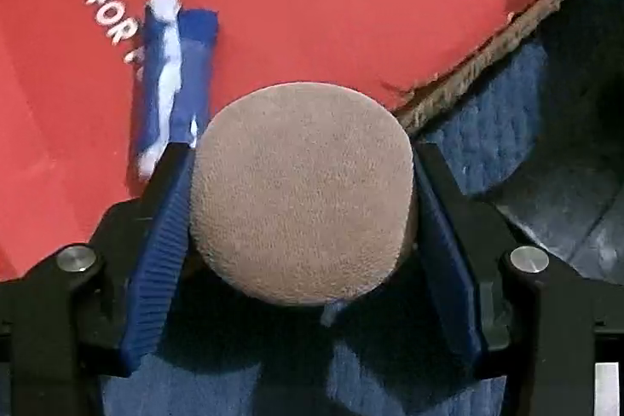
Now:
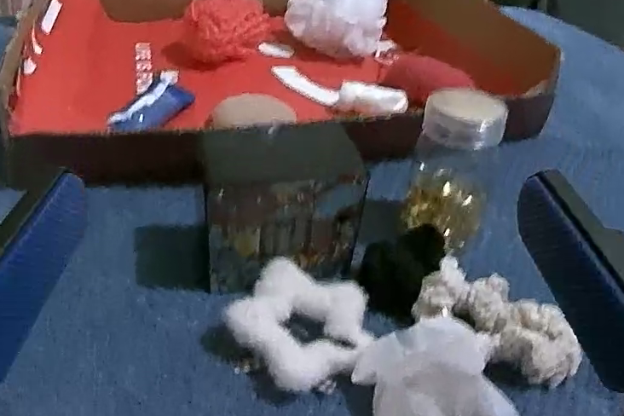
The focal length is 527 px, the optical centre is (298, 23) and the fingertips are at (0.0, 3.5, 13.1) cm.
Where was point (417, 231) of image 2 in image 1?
out of view
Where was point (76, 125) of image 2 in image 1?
[87, 199]
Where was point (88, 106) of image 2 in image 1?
[66, 130]
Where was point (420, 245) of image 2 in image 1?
out of view
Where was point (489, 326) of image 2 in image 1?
out of view
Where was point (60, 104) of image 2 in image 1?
[28, 165]
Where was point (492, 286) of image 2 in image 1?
out of view
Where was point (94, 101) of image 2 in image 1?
[67, 110]
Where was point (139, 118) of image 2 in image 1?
[183, 125]
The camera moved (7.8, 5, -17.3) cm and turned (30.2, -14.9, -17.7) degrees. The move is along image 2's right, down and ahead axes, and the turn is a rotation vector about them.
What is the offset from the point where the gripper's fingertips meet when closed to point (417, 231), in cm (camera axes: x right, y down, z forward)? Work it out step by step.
Same point in image 1: out of view, so can't triangulate
Depth by eye ≈ 21.9 cm
Right of the camera ≈ 5.3 cm
Down from the camera ≈ 9.3 cm
Offset = (right, down, depth) - fingertips = (5.3, 9.3, 21.9) - (0.0, 3.5, 13.1) = (5.3, 5.8, 8.8) cm
Would the fingertips close on that exact spot? no
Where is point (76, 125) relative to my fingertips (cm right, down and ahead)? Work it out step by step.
Same point in image 1: (87, 199)
Lens distortion: noticeable, but triangulation still works here
With the camera's turn undone = (87, 199) rotated by (-30.2, 14.9, 17.7) degrees = (88, 487)
Disparity in y = 487 - 125 = 362 px
Pixels from centre = 487 - 23 = 464 px
Depth = (focal length * move down - pixels from centre * move ahead) / disparity = (527 * 5 - 464 * (-17.3)) / 362 = (2635 - (-8027.2)) / 362 = 10662.2 / 362 = 29.5 cm
Right of the camera ≈ -13.5 cm
Down from the camera ≈ 6.2 cm
Offset = (right, down, depth) - fingertips = (-13.5, 6.2, 29.5) - (0.0, 3.5, 13.1) = (-13.5, 2.7, 16.4) cm
Would the fingertips close on that exact spot? no
